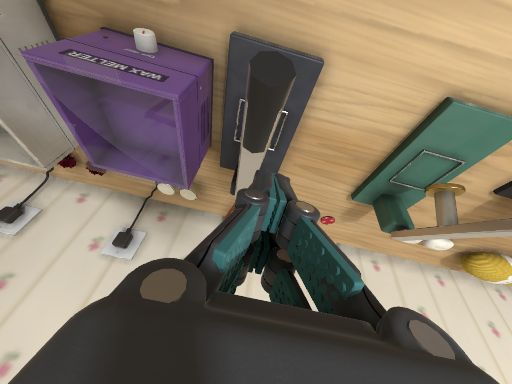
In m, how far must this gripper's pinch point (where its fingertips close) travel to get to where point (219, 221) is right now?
0.533

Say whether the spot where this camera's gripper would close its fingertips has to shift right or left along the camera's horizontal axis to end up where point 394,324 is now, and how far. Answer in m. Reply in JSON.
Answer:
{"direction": "right", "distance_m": 0.025}

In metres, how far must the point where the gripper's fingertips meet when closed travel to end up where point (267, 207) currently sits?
0.044

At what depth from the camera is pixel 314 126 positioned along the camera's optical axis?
338 mm

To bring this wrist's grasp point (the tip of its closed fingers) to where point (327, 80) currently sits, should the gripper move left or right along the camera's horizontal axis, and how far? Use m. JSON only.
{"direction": "right", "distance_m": 0.102}

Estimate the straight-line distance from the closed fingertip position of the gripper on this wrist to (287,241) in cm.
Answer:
4.2

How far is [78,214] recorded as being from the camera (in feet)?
1.825

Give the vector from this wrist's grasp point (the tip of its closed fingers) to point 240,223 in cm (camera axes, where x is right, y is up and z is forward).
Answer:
(-1.1, 0.4, -6.5)

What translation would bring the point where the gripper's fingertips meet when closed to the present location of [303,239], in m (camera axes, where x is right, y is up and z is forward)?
(0.014, -0.005, -0.052)

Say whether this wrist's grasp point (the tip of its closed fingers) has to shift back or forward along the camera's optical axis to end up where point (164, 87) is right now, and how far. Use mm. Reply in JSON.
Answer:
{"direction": "forward", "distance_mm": 73}

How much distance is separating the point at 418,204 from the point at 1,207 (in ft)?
3.634

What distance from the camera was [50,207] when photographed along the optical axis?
55.2cm

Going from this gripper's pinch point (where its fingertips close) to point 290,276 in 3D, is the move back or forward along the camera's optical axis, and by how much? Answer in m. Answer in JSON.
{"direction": "back", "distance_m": 0.039}

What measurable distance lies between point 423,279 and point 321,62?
2.667 ft

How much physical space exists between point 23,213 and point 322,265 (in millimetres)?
810

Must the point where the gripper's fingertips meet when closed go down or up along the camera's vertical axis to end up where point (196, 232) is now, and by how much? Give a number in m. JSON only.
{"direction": "down", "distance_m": 0.115}

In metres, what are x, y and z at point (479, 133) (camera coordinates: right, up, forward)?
(0.344, 0.090, 0.288)

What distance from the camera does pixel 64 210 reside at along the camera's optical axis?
55.5 cm

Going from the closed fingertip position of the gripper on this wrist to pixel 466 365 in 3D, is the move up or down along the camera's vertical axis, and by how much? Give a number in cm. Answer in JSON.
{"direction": "down", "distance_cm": 1.9}

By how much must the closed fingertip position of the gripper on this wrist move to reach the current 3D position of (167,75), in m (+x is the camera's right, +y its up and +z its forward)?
(-0.109, 0.151, 0.091)
